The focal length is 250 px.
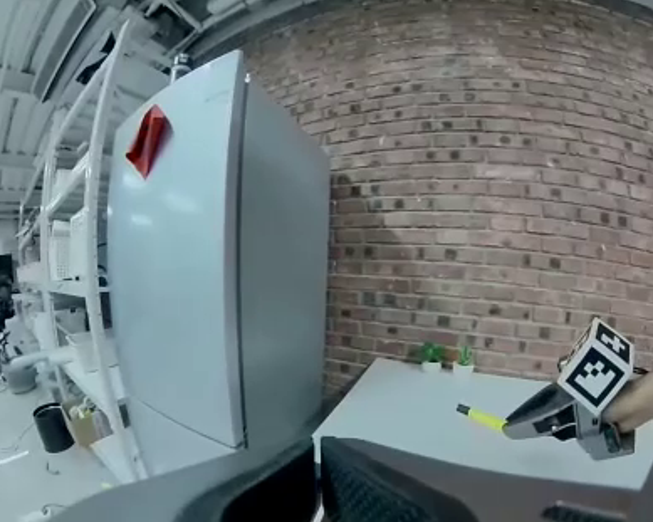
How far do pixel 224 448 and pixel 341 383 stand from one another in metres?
0.615

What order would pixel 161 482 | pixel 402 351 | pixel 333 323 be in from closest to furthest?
pixel 161 482 → pixel 402 351 → pixel 333 323

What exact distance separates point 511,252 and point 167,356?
1.046m

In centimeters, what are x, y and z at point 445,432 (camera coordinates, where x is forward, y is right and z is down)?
(43.6, 26.6, 35.4)

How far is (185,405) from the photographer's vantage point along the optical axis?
1.521 feet

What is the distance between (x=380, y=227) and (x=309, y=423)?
2.538 ft

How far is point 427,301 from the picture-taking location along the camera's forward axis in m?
0.854

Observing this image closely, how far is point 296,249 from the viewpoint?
2.330 feet

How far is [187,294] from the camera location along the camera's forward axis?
0.459 metres

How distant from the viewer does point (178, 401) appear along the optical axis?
472mm

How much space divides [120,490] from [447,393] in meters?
0.765

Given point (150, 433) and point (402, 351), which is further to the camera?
point (402, 351)

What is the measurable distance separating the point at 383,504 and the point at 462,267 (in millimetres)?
884

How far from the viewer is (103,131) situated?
61.2cm

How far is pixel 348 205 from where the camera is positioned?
983 millimetres

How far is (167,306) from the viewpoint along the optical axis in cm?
48.3

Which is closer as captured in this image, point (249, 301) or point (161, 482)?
point (161, 482)

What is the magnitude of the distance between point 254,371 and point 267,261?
25.7 centimetres

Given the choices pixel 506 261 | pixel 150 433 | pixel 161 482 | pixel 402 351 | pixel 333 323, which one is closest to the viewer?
pixel 161 482

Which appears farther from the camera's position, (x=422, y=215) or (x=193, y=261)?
(x=422, y=215)

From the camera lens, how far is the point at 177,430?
0.482 meters

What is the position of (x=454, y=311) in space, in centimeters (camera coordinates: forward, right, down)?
(81.6, 44.2, 15.9)

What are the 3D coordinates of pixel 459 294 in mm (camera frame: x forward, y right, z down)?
(814, 454, 101)
